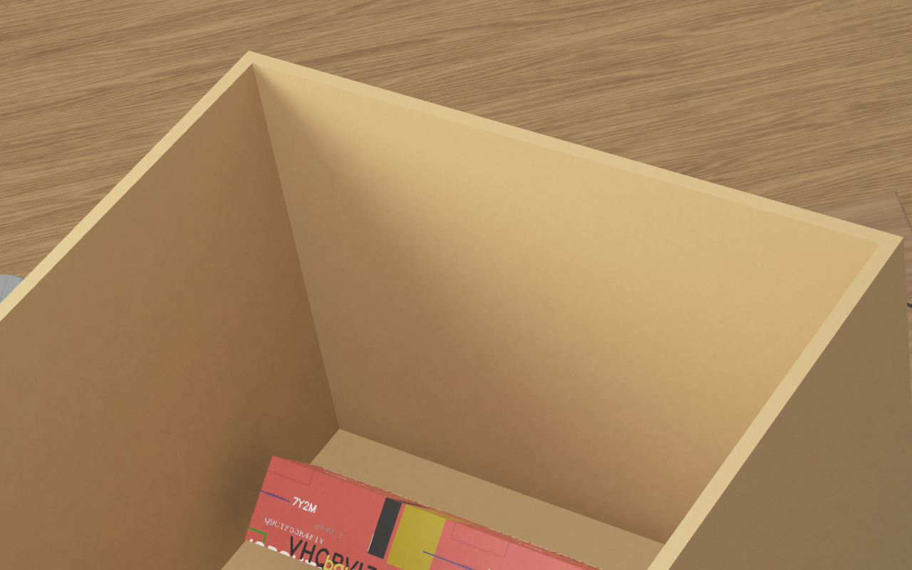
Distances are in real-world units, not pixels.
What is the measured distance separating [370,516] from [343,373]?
0.342ft

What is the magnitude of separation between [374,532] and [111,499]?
0.113 meters

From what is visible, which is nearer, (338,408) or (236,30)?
(338,408)

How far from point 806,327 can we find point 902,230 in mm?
292

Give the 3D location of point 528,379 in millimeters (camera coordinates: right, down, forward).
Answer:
(31, 41, 1233)

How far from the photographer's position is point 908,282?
4.471ft

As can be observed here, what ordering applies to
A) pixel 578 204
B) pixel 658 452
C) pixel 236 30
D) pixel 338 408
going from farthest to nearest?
pixel 236 30 > pixel 338 408 > pixel 658 452 > pixel 578 204

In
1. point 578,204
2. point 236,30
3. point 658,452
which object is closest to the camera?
point 578,204

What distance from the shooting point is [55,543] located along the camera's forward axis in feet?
3.833

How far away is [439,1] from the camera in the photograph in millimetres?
2974

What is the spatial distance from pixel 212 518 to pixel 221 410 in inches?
2.04

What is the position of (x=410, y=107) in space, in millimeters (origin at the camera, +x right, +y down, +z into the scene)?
(-18, -71, 1158)

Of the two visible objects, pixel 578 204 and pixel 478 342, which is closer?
pixel 578 204

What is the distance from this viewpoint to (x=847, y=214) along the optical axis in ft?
4.607

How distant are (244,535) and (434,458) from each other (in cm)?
9.3

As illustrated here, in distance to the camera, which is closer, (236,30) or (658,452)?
(658,452)

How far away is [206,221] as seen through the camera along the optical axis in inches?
47.17

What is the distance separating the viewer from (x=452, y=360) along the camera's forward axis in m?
1.255

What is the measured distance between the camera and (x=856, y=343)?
3.441ft

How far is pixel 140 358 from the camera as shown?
3.884 feet

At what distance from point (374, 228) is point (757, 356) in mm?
183

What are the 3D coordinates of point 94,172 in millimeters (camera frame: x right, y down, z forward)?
(-358, -111, 2845)

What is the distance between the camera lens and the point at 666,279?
1140 millimetres
